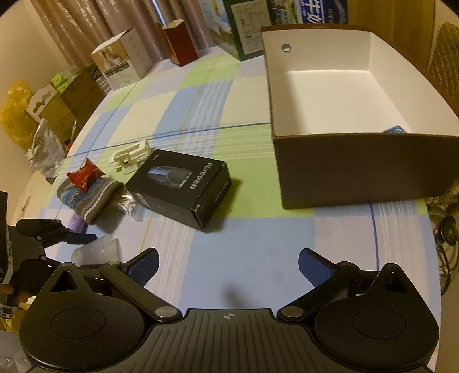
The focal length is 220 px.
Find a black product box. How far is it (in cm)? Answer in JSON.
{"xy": [182, 187], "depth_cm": 24.8}
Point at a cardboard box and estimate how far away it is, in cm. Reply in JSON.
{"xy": [123, 60], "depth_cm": 53.0}
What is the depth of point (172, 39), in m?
0.483
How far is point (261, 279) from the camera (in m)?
0.216
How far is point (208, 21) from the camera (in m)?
0.526
